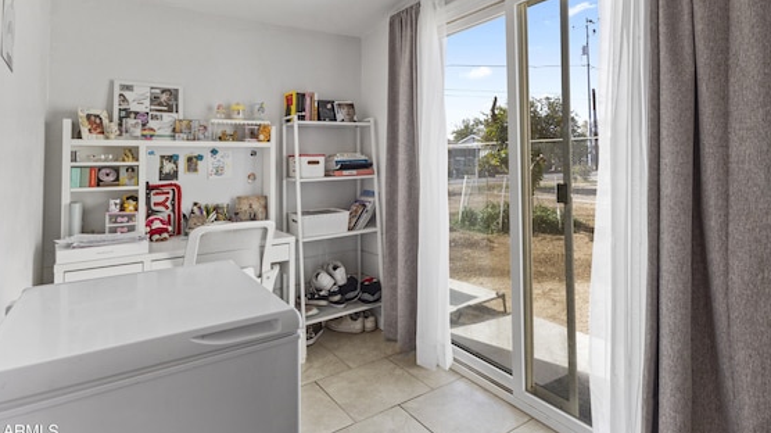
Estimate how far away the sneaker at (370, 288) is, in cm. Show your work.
Opposite edges: (370, 276), (370, 303)
True size parallel to the image plane ≈ 20.3 cm
Apparent size = 303 - 276 = 27 px
Focal length ≈ 430 px
Depth = focal length × true size / apparent size = 430 × 20.3 / 27 = 323.3 cm
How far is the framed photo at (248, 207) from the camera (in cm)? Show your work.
Opposite edges: (233, 207), (268, 207)
True size parallel to the image plane ≈ 24.4 cm
Apparent size = 268 - 233 = 35 px
Depth = focal length × true size / apparent size = 430 × 24.4 / 35 = 299.8 cm
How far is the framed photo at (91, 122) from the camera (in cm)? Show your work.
Opposite edges: (78, 123), (108, 123)
True size parallel to the image plane ≈ 18.1 cm
Apparent size = 108 - 78 = 30 px
Depth = focal length × true size / apparent size = 430 × 18.1 / 30 = 259.4 cm
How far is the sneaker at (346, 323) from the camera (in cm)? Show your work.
Opposite edges: (326, 327), (363, 319)
True size parallel to the image plane ≈ 28.6 cm
Apparent size = √((363 - 326)² + (327 - 319)²) = 38 px
Depth = focal length × true size / apparent size = 430 × 28.6 / 38 = 323.6 cm
